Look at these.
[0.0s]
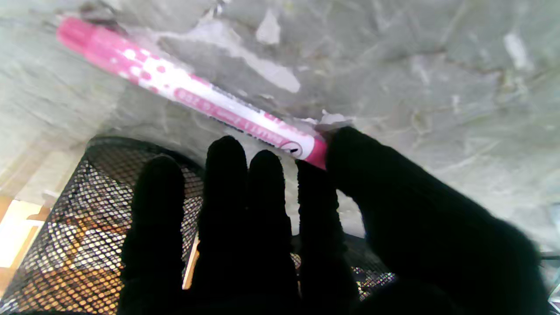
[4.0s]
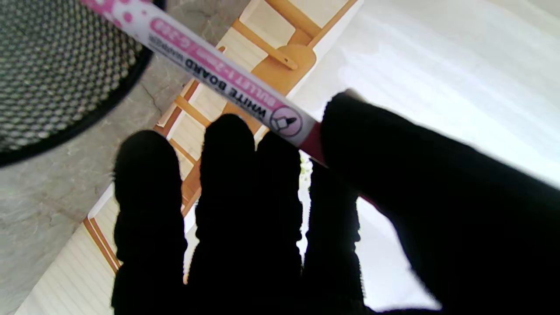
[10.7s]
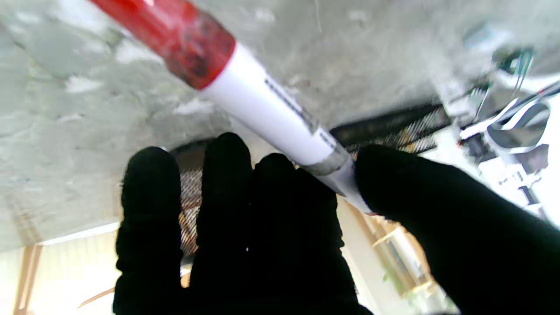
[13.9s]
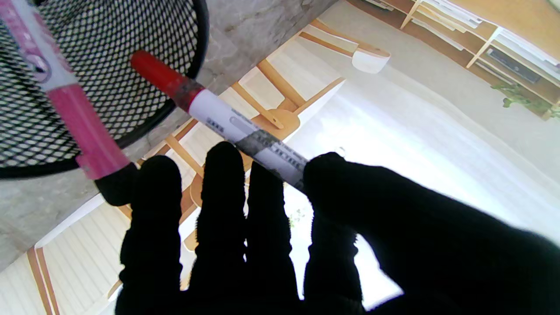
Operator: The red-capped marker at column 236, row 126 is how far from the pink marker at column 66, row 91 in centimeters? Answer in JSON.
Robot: {"result_cm": 6.1}
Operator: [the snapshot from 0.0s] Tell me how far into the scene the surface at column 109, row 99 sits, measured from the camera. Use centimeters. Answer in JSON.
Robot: {"result_cm": 10.3}
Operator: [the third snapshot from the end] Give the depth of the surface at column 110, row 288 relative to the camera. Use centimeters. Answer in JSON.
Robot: {"result_cm": 33.9}
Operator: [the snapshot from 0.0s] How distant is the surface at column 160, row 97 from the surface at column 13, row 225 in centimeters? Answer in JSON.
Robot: {"result_cm": 36.0}
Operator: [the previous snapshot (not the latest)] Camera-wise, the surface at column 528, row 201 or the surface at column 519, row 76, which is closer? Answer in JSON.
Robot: {"result": "surface at column 519, row 76"}
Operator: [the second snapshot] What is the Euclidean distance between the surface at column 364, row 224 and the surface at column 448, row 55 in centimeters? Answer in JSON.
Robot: {"result_cm": 19.1}
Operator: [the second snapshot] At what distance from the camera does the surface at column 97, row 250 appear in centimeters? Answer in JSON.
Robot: {"result_cm": 34.8}
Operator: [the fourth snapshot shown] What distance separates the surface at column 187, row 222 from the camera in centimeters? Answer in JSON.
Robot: {"result_cm": 30.0}
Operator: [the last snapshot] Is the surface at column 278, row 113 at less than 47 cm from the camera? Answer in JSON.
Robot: {"result": true}
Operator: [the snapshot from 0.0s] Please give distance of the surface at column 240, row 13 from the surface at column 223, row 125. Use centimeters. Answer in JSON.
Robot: {"result_cm": 5.2}
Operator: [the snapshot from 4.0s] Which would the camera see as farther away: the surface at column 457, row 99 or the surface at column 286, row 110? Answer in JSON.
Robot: {"result": "surface at column 457, row 99"}
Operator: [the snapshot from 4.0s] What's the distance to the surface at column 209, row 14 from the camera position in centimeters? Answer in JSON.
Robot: {"result_cm": 25.6}
